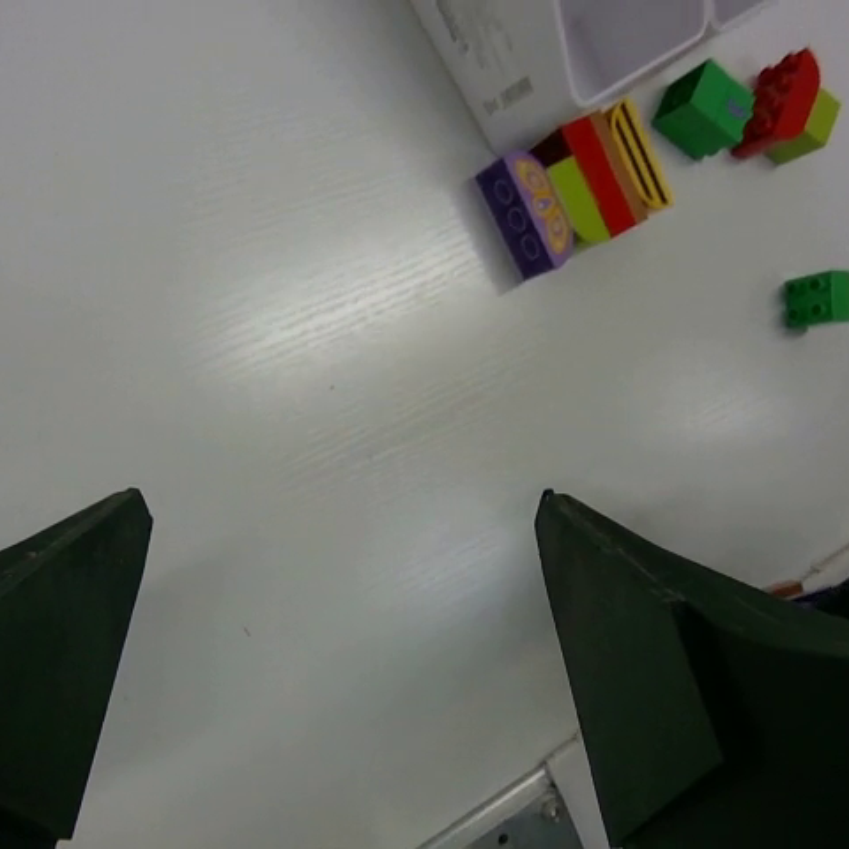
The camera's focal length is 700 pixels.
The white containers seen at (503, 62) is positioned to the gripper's right.
